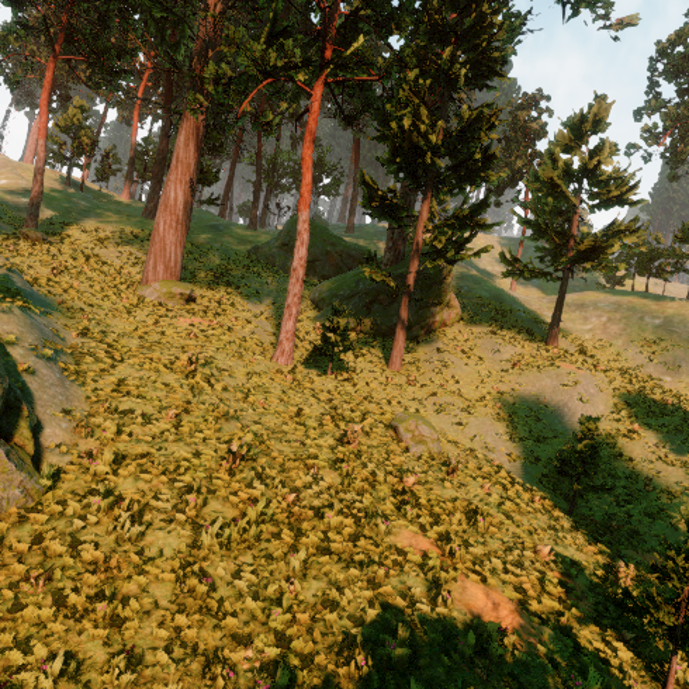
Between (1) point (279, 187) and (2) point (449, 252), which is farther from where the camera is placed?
(1) point (279, 187)

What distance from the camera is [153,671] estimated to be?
7579 mm

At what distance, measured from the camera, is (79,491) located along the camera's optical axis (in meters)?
10.4

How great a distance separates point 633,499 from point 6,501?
19.6m

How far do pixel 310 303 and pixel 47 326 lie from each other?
62.0ft

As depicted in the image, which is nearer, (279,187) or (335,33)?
(335,33)

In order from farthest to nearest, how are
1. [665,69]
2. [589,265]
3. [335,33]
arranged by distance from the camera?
1. [665,69]
2. [589,265]
3. [335,33]

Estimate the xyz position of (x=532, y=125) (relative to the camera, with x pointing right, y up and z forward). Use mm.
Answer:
(20998, 24426, 47063)

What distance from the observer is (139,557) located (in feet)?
30.4

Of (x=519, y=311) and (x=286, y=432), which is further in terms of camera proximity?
(x=519, y=311)

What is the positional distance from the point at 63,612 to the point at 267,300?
2466 centimetres

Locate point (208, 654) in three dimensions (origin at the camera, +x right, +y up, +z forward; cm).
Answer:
(-212, -487, 775)

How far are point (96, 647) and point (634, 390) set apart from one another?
26.5 m

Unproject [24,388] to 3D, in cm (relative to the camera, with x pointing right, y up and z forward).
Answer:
(-780, -102, 1164)

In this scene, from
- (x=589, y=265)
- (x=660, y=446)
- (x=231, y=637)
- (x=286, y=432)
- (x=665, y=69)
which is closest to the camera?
(x=231, y=637)

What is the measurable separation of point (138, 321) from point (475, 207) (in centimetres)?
1704

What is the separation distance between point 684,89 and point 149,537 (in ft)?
215

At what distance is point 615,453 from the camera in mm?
19732

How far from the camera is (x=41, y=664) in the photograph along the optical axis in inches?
286

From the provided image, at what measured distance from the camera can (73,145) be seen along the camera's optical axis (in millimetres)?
44317

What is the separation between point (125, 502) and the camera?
33.0ft

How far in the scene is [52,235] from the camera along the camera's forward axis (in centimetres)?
3039

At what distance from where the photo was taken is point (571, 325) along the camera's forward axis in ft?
122
